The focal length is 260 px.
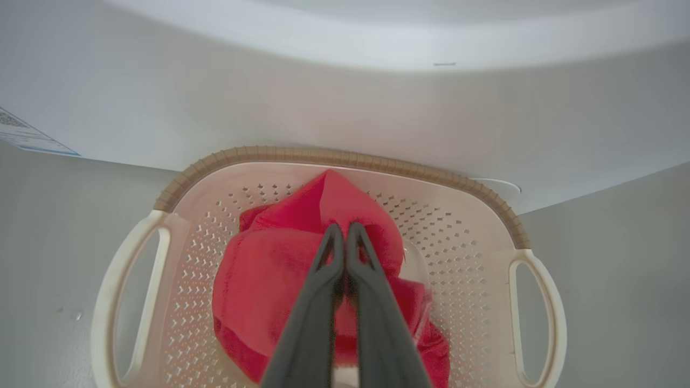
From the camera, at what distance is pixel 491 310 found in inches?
9.33

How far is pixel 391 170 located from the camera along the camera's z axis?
0.696 ft

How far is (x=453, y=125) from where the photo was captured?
0.520 ft

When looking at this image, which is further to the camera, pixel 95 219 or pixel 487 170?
pixel 95 219

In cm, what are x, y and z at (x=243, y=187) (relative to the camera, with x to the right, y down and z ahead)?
(-8.9, -1.7, 22.8)

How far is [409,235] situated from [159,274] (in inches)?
9.23

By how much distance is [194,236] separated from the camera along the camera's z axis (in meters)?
0.215

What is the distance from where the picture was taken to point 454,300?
271 mm

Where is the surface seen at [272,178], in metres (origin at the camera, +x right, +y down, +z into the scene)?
(-0.064, -0.024, 0.229)

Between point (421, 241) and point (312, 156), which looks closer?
point (312, 156)

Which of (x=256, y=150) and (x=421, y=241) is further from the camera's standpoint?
(x=421, y=241)

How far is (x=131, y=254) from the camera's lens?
156 millimetres

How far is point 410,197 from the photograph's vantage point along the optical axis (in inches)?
9.52

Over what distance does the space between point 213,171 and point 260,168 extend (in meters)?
0.035

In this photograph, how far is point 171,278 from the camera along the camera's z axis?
0.654 feet

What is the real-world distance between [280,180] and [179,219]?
8.3cm

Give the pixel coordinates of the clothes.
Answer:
(269,269)

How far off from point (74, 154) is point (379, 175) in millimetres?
350
